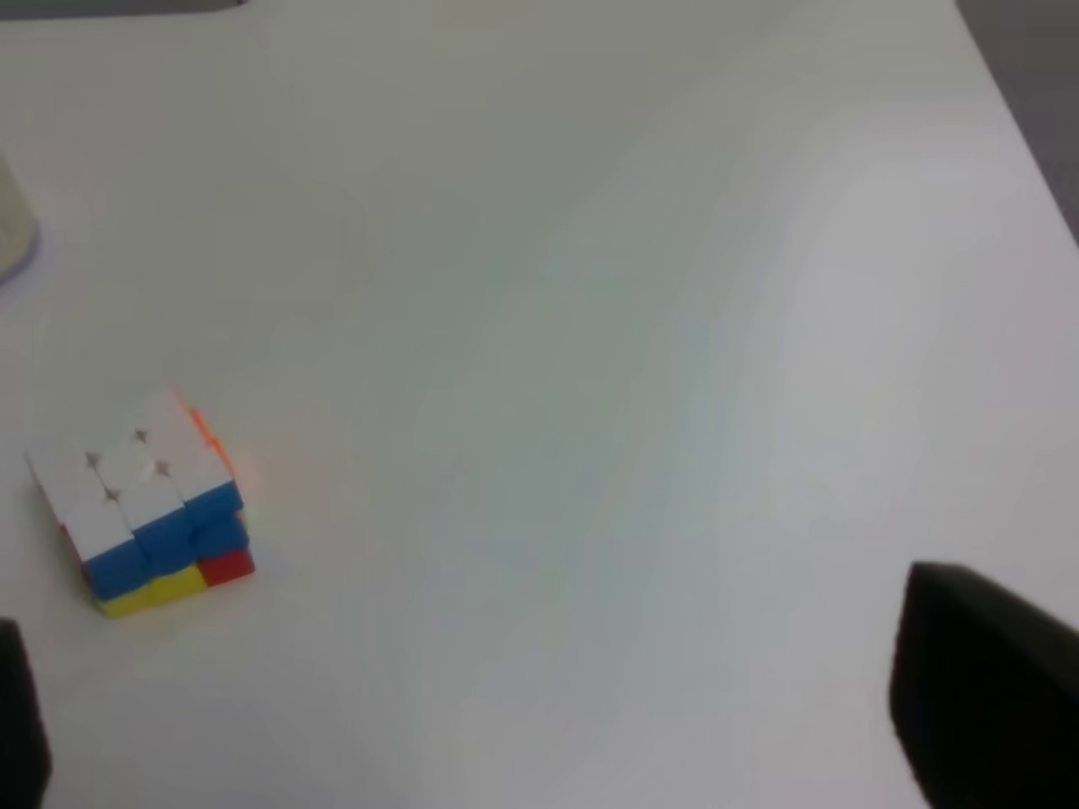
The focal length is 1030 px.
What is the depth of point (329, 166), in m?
0.575
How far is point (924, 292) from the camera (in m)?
0.535
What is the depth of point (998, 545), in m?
0.448
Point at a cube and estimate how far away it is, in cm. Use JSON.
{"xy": [147, 504], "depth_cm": 39.0}
